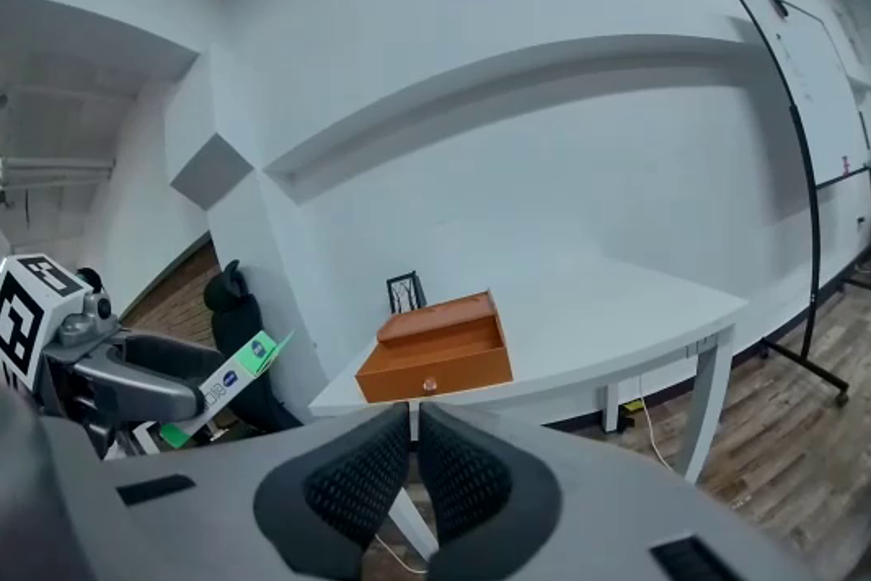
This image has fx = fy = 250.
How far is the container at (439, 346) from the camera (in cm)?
46.8
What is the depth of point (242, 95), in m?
0.821
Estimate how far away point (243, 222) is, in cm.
94.1
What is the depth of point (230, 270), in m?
0.843
